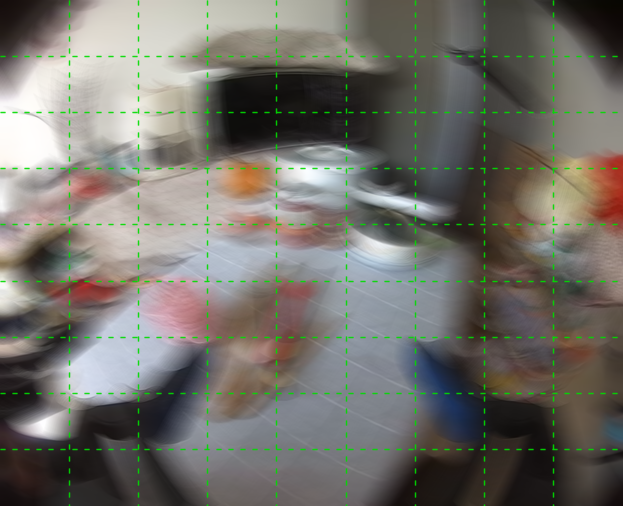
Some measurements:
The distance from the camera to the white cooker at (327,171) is 48.9 cm.
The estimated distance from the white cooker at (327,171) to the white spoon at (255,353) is 39.0 cm.
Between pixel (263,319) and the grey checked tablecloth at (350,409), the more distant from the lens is pixel (263,319).
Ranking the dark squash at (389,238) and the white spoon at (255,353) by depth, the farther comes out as the dark squash.
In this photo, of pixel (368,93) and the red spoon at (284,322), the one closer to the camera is the red spoon at (284,322).
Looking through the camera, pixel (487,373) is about 44.4 cm away.
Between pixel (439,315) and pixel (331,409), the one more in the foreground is pixel (331,409).
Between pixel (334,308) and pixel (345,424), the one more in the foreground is pixel (345,424).
